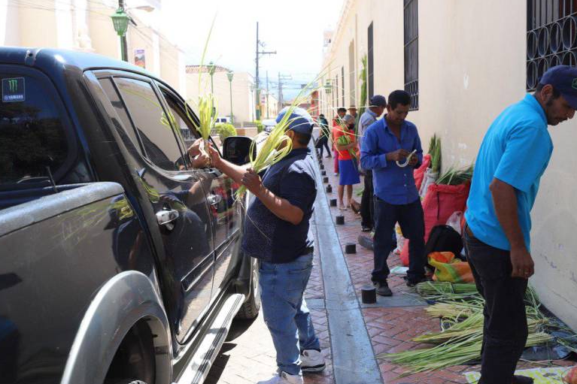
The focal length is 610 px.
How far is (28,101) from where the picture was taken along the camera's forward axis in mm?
2571

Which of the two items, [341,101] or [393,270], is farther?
[341,101]

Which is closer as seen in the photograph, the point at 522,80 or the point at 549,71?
the point at 549,71

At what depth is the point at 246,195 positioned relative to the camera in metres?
5.14

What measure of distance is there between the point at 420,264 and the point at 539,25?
2.43 metres

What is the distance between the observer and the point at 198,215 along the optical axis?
11.4 ft

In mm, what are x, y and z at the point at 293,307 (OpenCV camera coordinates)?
(27, 708, 3721)

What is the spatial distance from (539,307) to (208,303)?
3063 mm

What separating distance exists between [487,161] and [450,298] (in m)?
2.59

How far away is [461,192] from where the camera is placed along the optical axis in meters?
6.46

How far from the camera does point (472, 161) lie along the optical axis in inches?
282

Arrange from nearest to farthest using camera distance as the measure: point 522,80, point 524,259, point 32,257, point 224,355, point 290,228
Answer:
point 32,257 < point 524,259 < point 290,228 < point 224,355 < point 522,80

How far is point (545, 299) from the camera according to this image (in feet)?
17.0

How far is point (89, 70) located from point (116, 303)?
1.17 metres

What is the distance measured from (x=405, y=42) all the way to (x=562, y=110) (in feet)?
29.9

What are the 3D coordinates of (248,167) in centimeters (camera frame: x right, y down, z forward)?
(-23, -14, 350)

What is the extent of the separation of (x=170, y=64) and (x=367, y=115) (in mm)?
46664

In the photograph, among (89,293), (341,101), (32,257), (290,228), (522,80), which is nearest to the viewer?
(32,257)

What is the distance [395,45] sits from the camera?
1286 cm

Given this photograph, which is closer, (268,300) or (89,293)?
(89,293)

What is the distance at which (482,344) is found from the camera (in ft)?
13.1

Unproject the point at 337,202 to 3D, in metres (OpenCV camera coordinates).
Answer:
(0.97, 0.21, 12.20)

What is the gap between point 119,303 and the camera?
7.10 ft
